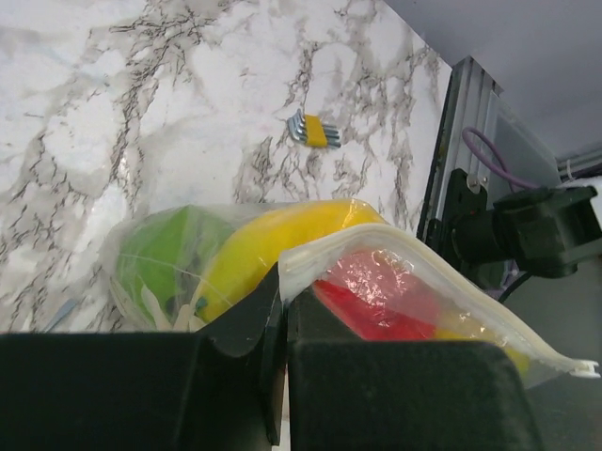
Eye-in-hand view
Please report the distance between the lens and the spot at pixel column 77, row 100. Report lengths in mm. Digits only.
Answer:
269
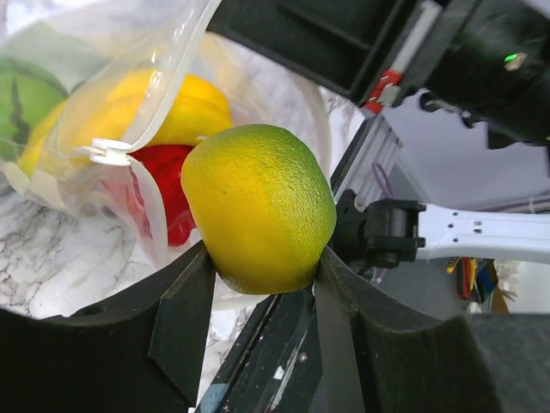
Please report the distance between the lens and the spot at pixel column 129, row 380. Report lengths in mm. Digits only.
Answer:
64
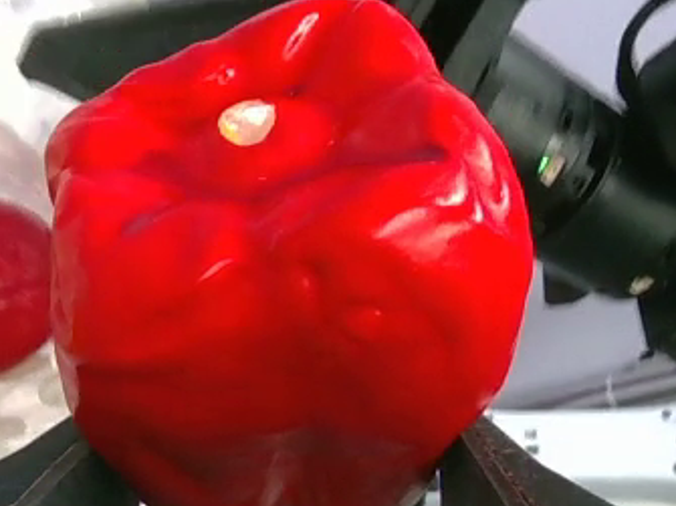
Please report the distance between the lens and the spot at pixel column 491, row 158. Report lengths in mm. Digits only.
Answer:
103
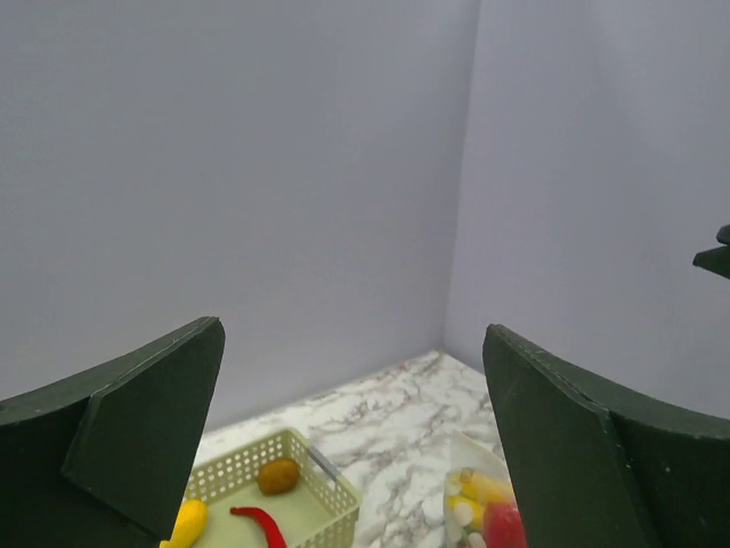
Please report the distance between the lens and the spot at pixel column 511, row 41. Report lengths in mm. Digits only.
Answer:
933
